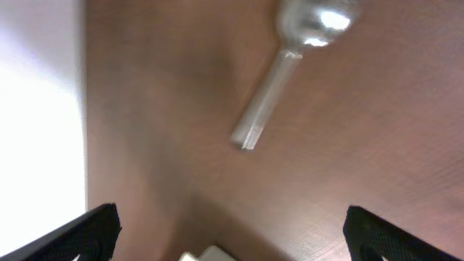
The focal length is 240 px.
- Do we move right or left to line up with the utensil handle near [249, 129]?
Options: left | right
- right
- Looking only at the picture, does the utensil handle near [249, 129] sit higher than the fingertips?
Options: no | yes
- yes
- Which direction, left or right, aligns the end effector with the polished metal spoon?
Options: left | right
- right
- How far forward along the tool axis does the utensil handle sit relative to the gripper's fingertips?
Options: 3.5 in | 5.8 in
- 5.8 in
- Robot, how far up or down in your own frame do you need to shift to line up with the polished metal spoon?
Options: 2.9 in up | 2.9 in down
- 2.9 in up
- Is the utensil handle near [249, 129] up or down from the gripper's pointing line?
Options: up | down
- down
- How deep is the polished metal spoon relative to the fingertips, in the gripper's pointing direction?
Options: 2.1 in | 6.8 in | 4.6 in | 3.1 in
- 4.6 in
